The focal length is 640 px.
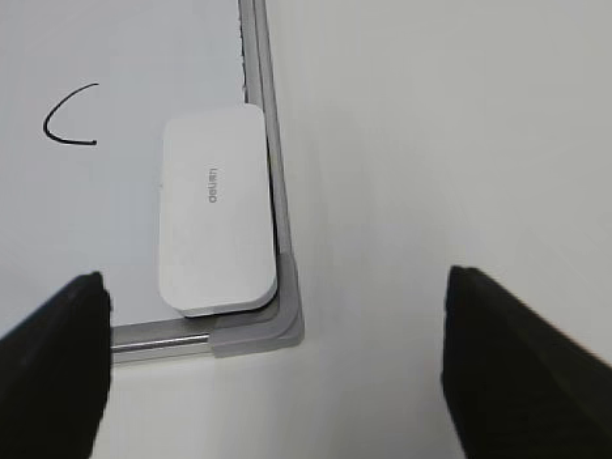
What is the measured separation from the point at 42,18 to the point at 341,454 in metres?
0.384

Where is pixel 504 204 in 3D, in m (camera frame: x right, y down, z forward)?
(0.115, -0.015, 0.378)

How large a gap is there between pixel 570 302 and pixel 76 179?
11.65 inches

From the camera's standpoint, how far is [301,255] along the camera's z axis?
0.371 meters

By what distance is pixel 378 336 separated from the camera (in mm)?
345

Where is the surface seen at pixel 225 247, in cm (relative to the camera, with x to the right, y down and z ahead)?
(-4.2, 0.9, 33.1)

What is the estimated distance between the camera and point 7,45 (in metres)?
0.469

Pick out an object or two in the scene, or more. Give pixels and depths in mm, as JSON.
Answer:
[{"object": "flat white plastic eraser", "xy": [215, 212], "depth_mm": 342}]

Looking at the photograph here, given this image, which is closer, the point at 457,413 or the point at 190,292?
the point at 457,413

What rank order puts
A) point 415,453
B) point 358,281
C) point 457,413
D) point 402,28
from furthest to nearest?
point 402,28 → point 358,281 → point 415,453 → point 457,413

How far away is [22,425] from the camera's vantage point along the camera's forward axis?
0.275 ft

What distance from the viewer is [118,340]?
341 millimetres

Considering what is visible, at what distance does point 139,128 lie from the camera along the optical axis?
0.417m

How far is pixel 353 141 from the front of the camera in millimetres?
409

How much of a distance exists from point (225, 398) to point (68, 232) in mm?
139

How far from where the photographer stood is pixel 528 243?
14.34 inches

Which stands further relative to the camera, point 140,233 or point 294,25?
point 294,25

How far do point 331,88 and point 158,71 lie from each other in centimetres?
12.3
